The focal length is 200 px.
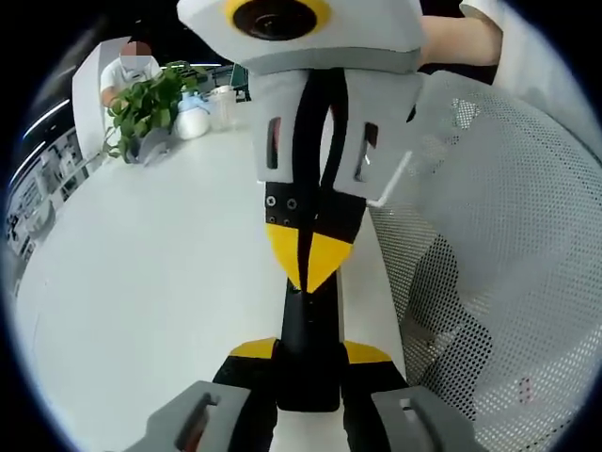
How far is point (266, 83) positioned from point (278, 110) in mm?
18

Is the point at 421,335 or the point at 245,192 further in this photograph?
the point at 245,192

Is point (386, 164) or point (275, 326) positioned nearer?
point (386, 164)

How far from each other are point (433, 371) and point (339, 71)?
0.205 m

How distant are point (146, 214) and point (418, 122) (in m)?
0.333

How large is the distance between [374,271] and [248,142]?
401 millimetres

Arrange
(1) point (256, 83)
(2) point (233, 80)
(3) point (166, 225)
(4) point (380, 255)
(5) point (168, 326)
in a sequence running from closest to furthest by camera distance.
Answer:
1. (1) point (256, 83)
2. (5) point (168, 326)
3. (4) point (380, 255)
4. (3) point (166, 225)
5. (2) point (233, 80)

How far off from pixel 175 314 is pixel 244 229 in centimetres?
11.2

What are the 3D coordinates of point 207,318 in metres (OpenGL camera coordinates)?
(-0.082, -0.061, -0.133)

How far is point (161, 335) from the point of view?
115 mm

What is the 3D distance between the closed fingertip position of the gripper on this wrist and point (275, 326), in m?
0.028

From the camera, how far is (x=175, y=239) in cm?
18.9

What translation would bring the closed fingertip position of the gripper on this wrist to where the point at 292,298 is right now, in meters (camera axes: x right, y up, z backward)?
(-0.011, 0.010, -0.014)

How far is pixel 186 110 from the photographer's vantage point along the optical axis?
39.7cm

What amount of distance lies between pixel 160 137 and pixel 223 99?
0.202m

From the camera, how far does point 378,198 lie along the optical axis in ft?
0.281

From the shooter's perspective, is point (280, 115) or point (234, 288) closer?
point (280, 115)

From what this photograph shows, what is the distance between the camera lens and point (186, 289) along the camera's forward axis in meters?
0.149

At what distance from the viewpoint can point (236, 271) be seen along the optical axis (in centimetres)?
16.6

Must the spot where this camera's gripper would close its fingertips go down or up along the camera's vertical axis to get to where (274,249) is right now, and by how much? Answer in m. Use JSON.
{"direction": "up", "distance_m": 0.046}

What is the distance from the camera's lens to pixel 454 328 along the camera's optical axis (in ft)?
0.392

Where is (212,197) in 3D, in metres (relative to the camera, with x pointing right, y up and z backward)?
(-0.136, 0.060, -0.245)

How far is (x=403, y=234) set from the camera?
0.675 ft

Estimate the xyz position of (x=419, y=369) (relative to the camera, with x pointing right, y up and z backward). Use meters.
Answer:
(0.087, -0.102, -0.117)

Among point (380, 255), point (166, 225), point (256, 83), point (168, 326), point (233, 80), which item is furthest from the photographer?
point (233, 80)

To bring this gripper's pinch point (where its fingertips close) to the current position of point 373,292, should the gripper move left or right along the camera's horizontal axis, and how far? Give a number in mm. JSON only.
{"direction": "right", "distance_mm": 55}

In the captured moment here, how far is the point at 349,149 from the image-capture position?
0.261 ft
